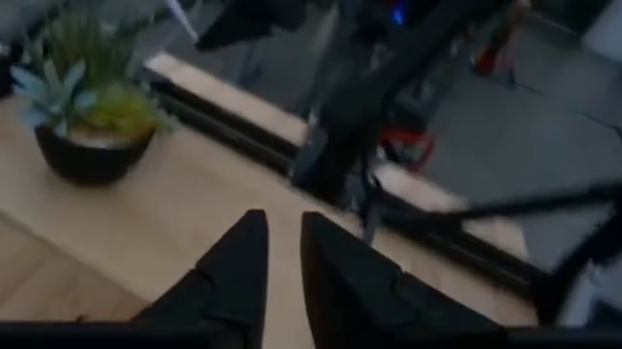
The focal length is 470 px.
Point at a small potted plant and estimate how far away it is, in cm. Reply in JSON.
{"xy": [95, 117], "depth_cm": 35.3}
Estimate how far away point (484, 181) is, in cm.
227.0
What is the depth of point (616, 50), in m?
4.017
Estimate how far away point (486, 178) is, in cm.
229.9
